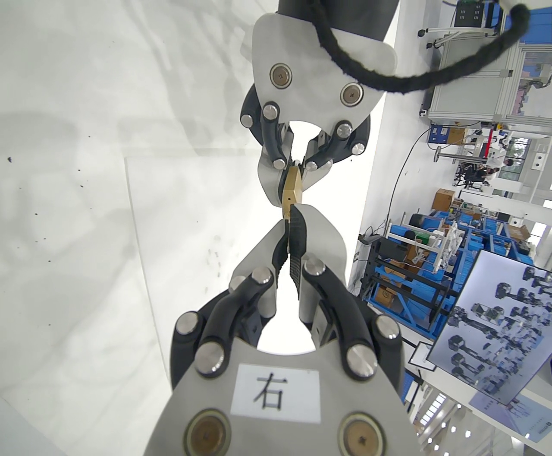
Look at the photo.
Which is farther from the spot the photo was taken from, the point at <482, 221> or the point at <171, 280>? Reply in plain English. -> The farther one is the point at <482, 221>.
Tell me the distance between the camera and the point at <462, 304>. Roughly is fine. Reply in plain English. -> 1823 mm.
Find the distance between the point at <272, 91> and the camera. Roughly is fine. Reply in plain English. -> Close to 116 mm.
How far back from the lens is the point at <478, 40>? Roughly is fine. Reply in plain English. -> Close to 2030 mm.
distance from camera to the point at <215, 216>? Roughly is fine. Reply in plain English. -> I'd say 232 mm.
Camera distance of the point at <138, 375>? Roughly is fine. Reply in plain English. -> Close to 226 mm.
